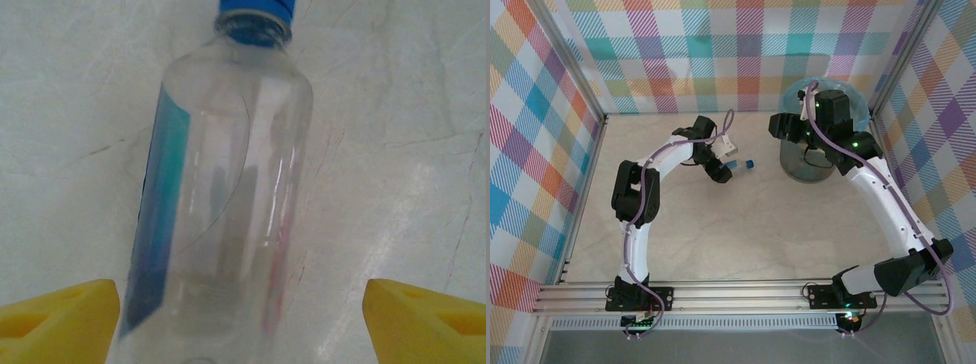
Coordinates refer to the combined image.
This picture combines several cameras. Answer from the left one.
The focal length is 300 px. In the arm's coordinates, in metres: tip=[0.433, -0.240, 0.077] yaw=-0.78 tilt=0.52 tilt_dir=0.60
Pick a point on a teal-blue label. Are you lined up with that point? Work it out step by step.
Teal-blue label: pixel (163, 197)
Spot straight below the gripper: (228, 260)
Offset right in the image ≈ -0.024 m
Offset up in the image ≈ 0.031 m
Image right, in the arm's axes = (cos(yaw), sin(yaw)) = (cos(-0.78), sin(-0.78)) = (0.711, -0.703)
Image up, in the arm's axes = (-sin(yaw), cos(yaw)) = (0.703, 0.711)
Move = offset right * image right + offset up * image up = -0.024 * (0.711, -0.703) + 0.031 * (0.703, 0.711) = (0.005, 0.039) m
Target = tip + move = (0.433, -0.240) + (0.005, 0.039) = (0.438, -0.201) m
Length of the move = sqrt(0.005^2 + 0.039^2) = 0.039 m
Lined up (within 0.02 m)? 0.039 >= 0.02, so no
